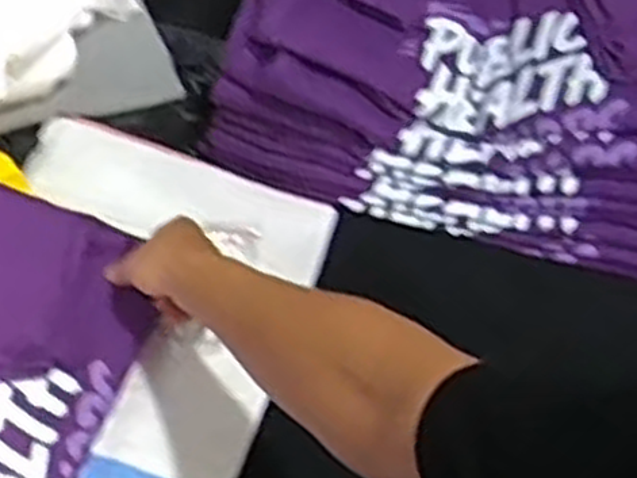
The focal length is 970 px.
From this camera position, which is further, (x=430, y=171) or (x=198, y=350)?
(x=430, y=171)

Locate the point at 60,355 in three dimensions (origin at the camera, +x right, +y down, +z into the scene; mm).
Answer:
(-214, 96, 800)

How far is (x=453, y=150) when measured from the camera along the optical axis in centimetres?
95.2

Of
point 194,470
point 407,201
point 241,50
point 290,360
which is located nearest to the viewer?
point 290,360

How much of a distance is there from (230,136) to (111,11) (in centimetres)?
20.3

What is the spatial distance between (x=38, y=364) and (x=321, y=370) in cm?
32.9

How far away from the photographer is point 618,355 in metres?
1.001

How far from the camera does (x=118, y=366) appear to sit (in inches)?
32.39

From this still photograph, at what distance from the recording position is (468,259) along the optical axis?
3.275ft

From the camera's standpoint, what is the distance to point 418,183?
38.12 inches

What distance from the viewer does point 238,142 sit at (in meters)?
0.954

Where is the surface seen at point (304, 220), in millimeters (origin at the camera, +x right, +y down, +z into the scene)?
(-14, -19, 969)

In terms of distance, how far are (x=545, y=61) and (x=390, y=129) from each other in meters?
0.170

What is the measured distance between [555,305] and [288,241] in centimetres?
28.1

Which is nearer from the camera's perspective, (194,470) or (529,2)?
(194,470)

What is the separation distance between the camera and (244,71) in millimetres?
899

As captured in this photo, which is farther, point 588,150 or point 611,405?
point 611,405

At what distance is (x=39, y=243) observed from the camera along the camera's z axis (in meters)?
0.836

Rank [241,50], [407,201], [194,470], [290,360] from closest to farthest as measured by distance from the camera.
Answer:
[290,360]
[194,470]
[241,50]
[407,201]

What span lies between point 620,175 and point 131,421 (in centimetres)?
50.2

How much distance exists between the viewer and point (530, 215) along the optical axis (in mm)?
965

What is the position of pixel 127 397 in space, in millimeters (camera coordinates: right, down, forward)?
(-162, 134, 825)

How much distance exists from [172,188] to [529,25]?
0.393 m
